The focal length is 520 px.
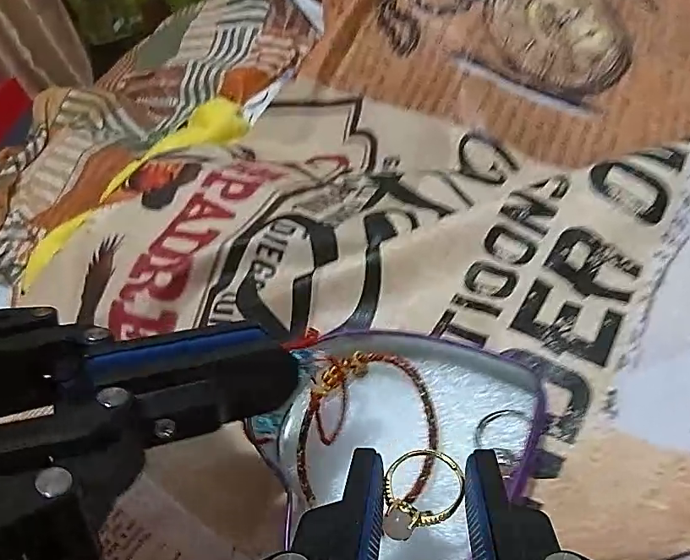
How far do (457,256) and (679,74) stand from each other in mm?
310

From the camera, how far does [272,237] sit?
246 mm

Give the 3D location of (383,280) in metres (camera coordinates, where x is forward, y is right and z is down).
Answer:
(0.220, 0.016, 0.000)

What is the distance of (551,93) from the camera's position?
0.358 metres

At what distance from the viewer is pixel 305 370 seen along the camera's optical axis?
0.614 feet

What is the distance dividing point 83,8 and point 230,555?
165.1 cm

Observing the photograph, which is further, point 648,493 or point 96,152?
point 96,152

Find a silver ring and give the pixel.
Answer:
(496, 427)

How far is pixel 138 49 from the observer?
94.7 cm

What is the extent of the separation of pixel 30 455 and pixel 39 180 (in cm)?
75.6

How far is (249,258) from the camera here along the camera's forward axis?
0.242 meters

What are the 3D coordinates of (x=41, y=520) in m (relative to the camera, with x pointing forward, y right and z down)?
(0.067, -0.050, 0.036)

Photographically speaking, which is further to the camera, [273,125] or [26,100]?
[26,100]

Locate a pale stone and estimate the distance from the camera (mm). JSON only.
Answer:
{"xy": [400, 521], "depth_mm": 147}

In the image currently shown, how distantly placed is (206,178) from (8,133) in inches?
33.23

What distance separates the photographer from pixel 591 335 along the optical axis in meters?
0.185

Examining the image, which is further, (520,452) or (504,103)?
(504,103)

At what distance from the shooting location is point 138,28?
50.87 inches

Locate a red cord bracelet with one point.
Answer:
(429, 419)

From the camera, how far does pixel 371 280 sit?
220 mm
